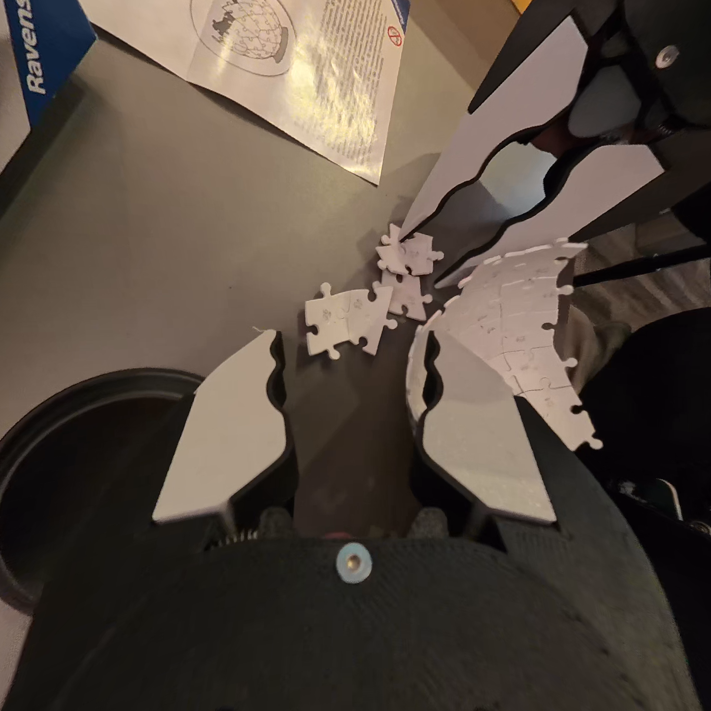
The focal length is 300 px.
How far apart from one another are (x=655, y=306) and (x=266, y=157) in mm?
2711

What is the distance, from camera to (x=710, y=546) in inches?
6.92

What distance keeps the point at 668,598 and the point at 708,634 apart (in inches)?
0.74

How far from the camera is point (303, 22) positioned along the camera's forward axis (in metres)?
0.17

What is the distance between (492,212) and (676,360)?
0.20 meters

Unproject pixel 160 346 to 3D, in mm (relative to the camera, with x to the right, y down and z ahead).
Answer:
(-80, -4, 123)

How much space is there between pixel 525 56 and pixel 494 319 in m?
0.11

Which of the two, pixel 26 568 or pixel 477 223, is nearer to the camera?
pixel 26 568

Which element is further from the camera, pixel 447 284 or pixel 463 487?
pixel 447 284

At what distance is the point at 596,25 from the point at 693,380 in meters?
0.25

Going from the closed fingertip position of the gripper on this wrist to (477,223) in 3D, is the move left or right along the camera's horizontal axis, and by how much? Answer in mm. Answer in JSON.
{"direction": "right", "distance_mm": 88}

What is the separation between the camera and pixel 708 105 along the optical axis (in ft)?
0.35

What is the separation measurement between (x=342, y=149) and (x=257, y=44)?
0.06 meters

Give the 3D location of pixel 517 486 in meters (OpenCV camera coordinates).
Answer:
(0.035, 0.028, 0.064)

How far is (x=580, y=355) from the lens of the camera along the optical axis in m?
0.31

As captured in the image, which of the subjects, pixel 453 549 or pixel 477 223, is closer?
pixel 453 549

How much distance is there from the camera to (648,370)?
26.7cm

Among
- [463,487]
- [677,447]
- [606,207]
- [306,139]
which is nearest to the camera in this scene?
[463,487]

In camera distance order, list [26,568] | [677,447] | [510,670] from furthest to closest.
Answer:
1. [677,447]
2. [26,568]
3. [510,670]

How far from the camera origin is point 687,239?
173.5 centimetres

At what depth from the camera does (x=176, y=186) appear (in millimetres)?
131

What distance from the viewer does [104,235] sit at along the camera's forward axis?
0.388ft

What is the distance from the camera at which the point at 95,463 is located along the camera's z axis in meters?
0.10

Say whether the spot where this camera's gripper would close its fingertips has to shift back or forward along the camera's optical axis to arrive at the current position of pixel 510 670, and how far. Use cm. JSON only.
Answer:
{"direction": "back", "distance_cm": 10.4}

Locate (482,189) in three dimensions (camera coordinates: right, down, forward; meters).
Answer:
(0.095, -0.124, 0.223)

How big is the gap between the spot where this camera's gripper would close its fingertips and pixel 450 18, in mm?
268

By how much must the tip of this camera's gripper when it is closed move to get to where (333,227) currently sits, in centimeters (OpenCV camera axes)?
(-1.2, -6.0, 2.2)
